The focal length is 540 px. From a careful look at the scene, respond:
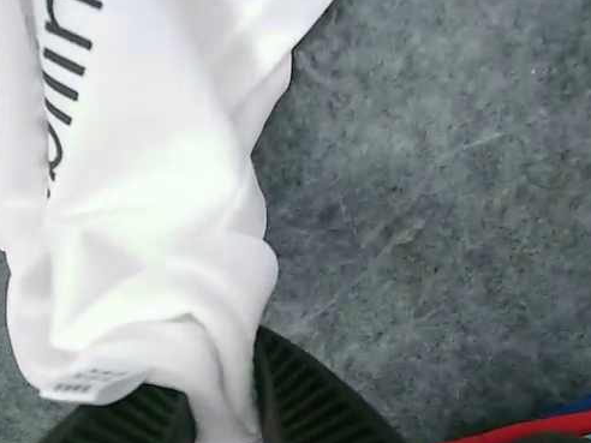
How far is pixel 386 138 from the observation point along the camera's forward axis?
18.9 centimetres

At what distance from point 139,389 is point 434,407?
0.16m

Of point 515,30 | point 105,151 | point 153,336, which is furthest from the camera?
point 515,30

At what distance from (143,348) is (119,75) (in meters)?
0.07

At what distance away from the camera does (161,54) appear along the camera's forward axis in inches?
5.12

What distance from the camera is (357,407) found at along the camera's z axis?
0.10m

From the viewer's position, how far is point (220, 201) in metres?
0.13

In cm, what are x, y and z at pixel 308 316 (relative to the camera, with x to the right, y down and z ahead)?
(0.5, 3.6, 20.6)

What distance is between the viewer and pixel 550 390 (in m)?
0.23

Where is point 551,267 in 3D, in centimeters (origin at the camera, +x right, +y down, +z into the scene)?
(9.5, 1.7, 21.1)

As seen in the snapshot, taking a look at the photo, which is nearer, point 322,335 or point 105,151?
point 105,151

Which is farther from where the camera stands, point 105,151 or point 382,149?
point 382,149

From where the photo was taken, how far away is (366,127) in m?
0.19

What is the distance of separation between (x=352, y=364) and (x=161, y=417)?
13.2 cm

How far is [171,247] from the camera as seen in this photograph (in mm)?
123

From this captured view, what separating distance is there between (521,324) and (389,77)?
0.11m

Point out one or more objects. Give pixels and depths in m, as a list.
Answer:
- white shirt (131, 198): 0.132 m

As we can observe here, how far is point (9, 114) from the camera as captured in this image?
5.78 inches
